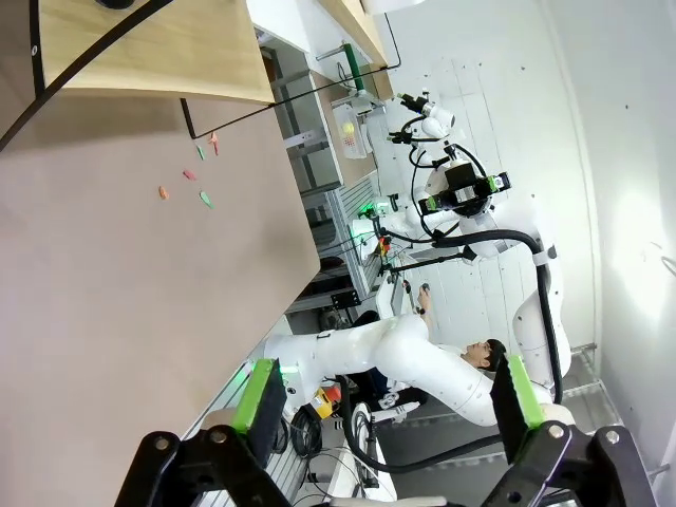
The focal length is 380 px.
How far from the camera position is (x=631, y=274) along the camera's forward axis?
264.4 centimetres

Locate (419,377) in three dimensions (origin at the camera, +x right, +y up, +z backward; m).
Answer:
(0.176, -0.257, -0.784)

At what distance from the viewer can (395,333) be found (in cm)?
80.8

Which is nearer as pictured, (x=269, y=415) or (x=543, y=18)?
(x=269, y=415)

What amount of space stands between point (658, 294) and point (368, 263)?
2.407 m

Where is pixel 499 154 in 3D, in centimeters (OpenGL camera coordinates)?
(148.0, 96.0, -320.9)

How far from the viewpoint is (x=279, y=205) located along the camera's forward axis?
0.883 meters

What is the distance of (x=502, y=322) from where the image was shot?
3.732 metres

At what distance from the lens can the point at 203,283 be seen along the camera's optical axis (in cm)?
56.5

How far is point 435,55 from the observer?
306.2cm

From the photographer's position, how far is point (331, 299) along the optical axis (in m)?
2.150

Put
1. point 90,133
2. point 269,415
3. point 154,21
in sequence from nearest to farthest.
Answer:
point 269,415, point 154,21, point 90,133

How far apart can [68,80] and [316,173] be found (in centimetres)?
329.5

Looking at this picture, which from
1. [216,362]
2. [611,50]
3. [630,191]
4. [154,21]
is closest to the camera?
[154,21]

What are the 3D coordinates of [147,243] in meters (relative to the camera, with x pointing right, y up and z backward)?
(-0.255, 0.021, -0.465)

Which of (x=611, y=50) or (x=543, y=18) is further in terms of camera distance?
(x=543, y=18)

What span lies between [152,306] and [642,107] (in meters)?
3.100

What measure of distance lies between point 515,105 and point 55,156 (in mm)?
3555

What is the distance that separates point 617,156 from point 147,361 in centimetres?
341.6

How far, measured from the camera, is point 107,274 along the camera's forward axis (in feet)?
1.283

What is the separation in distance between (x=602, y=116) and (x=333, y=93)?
7.635ft

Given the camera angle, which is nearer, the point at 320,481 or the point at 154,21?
the point at 154,21

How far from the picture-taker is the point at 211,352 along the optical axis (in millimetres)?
548
